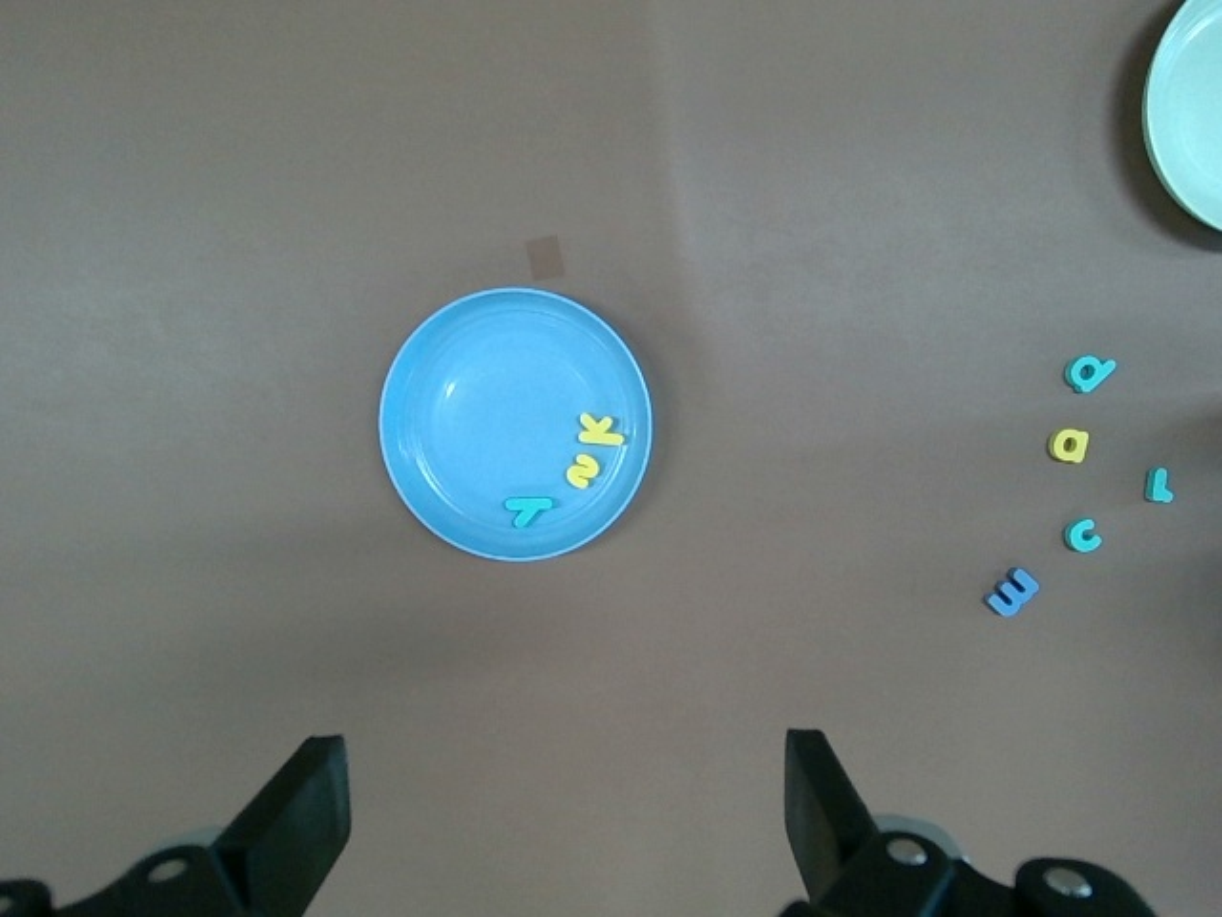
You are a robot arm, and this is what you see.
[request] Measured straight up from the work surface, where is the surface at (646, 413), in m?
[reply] 0.022
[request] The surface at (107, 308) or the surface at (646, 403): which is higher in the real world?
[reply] surface at (646, 403)
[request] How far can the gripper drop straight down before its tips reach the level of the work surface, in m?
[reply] 0.404
